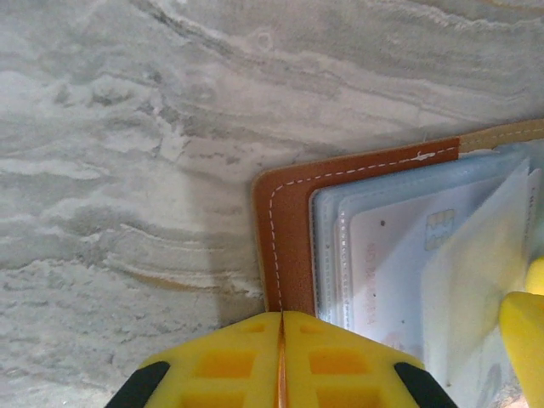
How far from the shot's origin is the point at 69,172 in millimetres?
66

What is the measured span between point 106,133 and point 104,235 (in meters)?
0.022

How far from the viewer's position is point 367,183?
0.083 meters

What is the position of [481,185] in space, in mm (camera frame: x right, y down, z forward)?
(56, -5, 90)

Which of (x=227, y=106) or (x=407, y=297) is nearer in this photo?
(x=227, y=106)

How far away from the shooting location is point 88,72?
61 millimetres

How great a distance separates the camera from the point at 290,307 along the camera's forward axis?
0.295 ft

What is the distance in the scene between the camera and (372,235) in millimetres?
85

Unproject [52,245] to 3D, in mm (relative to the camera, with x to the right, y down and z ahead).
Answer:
(-47, 9, 70)

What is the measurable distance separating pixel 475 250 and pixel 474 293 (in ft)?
0.051

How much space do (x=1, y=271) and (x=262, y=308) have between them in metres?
0.061

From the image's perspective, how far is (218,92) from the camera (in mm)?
70

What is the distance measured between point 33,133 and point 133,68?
2.2cm

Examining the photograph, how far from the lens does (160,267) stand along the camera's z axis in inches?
3.13

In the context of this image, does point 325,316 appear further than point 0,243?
Yes

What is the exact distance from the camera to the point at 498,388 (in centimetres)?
12.5

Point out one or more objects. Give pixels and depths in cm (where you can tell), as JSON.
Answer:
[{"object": "pale card", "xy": [399, 272], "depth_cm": 9.2}, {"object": "card holder", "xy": [285, 246], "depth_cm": 8.4}, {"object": "clear sleeve", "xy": [480, 263]}]

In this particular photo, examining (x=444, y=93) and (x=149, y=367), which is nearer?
(x=149, y=367)
